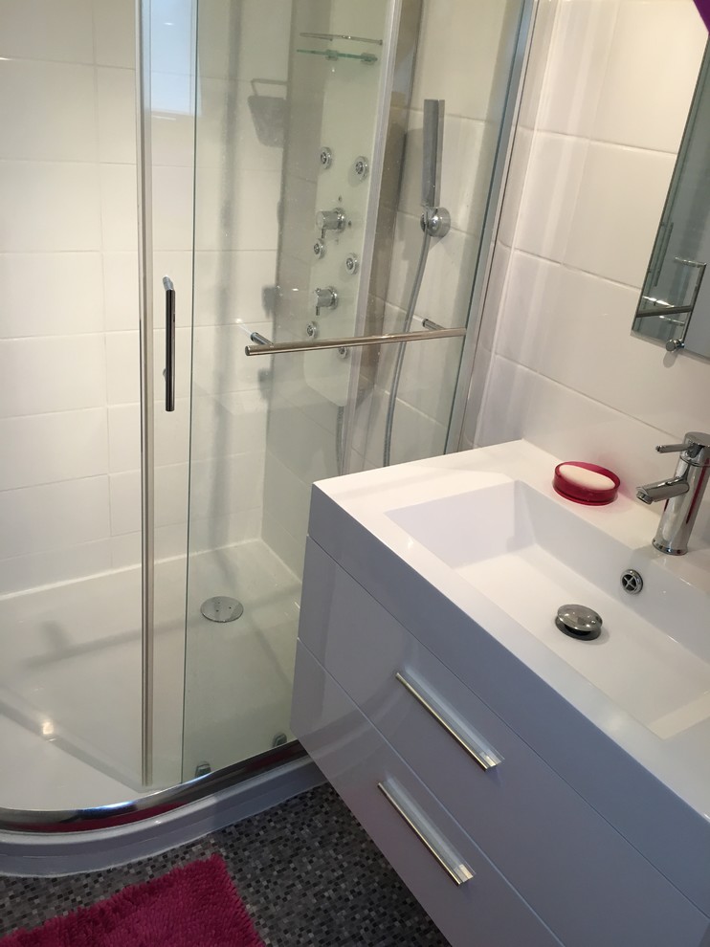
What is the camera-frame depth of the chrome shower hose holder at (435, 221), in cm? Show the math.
Edge pixels: (439, 206), (439, 239)
Actual size across the line of sight ~ 6.2 cm
Size in the image = 239 - 206 = 33 px
Focal length ~ 810 px
Distance from the camera = focal length * actual size / size in the image = 810 * 6.2 / 33 = 152.2 cm
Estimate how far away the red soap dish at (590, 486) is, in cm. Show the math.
Edge pixels: (553, 476), (618, 490)
Actual size across the line of sight ~ 11.2 cm
Size in the image = sqrt((618 - 553)**2 + (490 - 476)**2) = 66 px
Distance from the camera = focal length * actual size / size in the image = 810 * 11.2 / 66 = 137.5 cm
